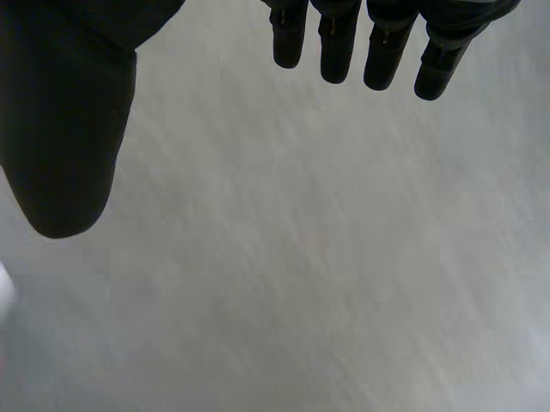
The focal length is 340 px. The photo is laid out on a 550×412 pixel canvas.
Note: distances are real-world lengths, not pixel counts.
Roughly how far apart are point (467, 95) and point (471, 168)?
0.183m

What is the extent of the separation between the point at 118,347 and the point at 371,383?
68.0cm

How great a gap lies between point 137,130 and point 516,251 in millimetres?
1090

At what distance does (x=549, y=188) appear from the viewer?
0.976 metres

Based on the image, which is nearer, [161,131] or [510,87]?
[161,131]

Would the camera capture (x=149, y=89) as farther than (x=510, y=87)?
No

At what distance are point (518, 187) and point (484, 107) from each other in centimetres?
28.4

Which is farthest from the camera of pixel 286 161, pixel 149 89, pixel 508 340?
pixel 508 340

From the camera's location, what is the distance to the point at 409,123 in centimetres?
74.2

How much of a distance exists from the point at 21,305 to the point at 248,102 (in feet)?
1.678

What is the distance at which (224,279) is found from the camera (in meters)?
0.680

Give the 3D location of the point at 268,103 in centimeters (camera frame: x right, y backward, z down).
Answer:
(-0.6, -61.7, -18.2)

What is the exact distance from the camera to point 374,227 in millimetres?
784

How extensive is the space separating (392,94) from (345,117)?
0.392 feet

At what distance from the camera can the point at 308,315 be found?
784 millimetres

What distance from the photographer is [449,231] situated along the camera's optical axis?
87.9cm

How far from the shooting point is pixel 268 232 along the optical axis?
68.7 cm

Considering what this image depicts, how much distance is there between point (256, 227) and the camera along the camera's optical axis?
0.674 meters

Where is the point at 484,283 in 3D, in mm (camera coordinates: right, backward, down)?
(629, -995, 239)

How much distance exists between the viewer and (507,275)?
1.025 meters

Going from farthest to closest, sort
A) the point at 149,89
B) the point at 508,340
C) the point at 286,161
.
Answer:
the point at 508,340 > the point at 286,161 > the point at 149,89

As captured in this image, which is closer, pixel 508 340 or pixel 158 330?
pixel 158 330

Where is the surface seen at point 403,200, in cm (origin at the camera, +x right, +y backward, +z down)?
(30.9, -79.5, -0.7)
